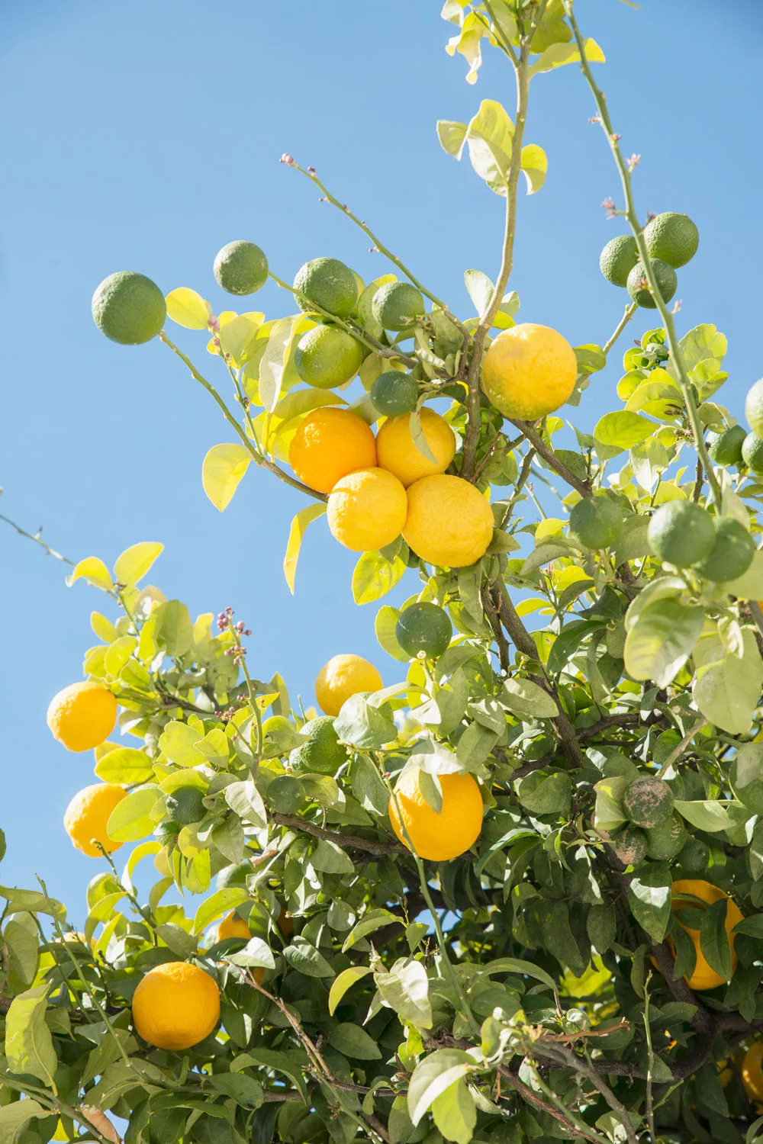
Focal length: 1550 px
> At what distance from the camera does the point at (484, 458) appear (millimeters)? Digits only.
1163
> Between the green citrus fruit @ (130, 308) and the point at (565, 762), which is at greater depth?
point at (565, 762)
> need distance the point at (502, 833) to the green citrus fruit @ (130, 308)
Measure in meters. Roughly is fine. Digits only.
0.54
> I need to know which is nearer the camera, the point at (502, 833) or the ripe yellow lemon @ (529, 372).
ripe yellow lemon @ (529, 372)
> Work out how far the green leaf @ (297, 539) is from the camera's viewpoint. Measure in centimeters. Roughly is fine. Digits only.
121
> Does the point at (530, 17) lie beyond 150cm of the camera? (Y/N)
N
